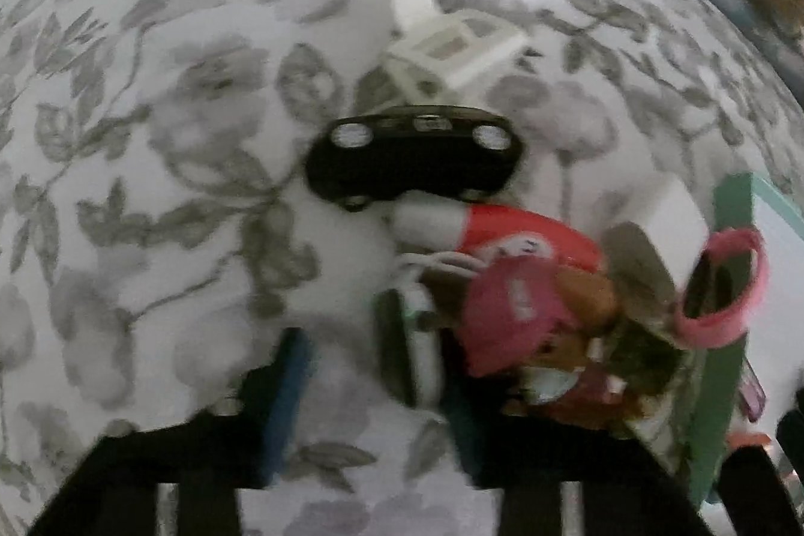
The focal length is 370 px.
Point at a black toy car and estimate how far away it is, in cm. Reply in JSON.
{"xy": [438, 149], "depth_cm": 10.8}
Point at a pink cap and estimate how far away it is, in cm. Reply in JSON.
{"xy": [515, 309], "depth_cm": 8.0}
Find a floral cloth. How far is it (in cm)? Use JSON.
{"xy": [108, 233], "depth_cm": 12.8}
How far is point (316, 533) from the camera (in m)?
0.108
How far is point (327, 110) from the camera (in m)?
0.141
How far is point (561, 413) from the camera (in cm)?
7.9
